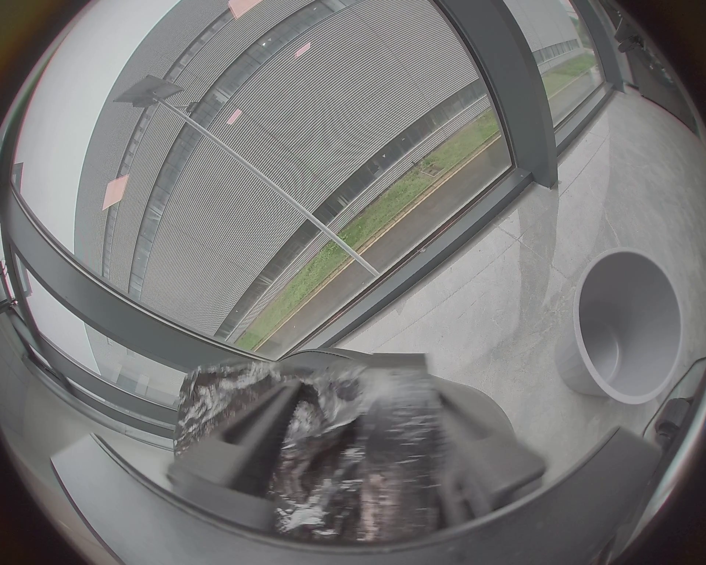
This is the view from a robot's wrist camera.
<question>What is the depth separation between the spot at pixel (241, 170) and the spot at pixel (487, 135), the farther of the two in centimeters?</question>
<answer>5.9 centimetres</answer>
<question>Is it more than 60 centimetres from the camera to the spot at pixel (249, 189)? Write 1 for yes and 0 for no.</question>
<answer>0</answer>
<question>What's the range from the camera to the spot at pixel (274, 132) in centimeters?</question>
<answer>35.8 centimetres</answer>
<question>If I drew a straight line from the spot at pixel (245, 134) to the spot at pixel (306, 265), how long would it be in centimeters?</question>
<answer>41.9 centimetres</answer>
<question>Can you tell how far the spot at pixel (306, 265) is from the camera in centimeters?</question>
<answer>62.5 centimetres</answer>
<question>Need the closer of the spot at pixel (245, 134) and the spot at pixel (334, 318) to the camera.</question>
<answer>the spot at pixel (245, 134)</answer>
<question>How far would I have to move to get from the spot at pixel (249, 189) to the spot at pixel (334, 318) in a straight line in centimeters?</question>
<answer>56.9 centimetres</answer>
